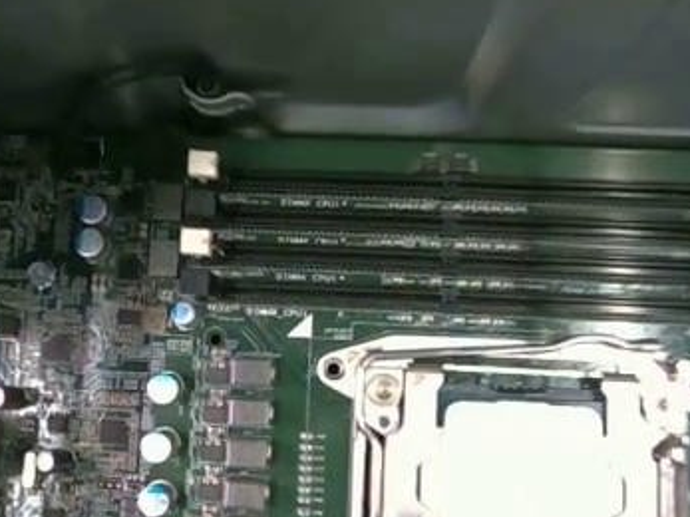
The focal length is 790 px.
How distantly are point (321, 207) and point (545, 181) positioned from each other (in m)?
0.060

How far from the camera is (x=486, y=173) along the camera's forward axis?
8.60 inches

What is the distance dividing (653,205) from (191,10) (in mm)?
132

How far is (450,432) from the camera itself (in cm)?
20.1

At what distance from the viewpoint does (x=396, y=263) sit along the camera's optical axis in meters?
0.213

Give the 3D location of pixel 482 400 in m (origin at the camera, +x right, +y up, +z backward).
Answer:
(0.034, -0.036, -0.205)

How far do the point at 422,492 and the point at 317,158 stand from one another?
9.2 centimetres

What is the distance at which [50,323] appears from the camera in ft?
0.686

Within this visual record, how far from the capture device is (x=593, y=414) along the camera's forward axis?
20.3 cm

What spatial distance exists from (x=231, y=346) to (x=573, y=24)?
11.3 cm

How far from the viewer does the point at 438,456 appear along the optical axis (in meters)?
0.201

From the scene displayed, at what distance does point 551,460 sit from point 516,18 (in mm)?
107

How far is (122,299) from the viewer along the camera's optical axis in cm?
21.1

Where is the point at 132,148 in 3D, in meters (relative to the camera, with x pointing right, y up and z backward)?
(-0.059, 0.031, -0.217)

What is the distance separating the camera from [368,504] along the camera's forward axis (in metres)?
0.200

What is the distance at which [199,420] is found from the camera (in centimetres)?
20.6

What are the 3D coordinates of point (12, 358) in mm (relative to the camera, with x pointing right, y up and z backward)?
(-90, -27, -207)

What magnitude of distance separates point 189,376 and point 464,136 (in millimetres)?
98
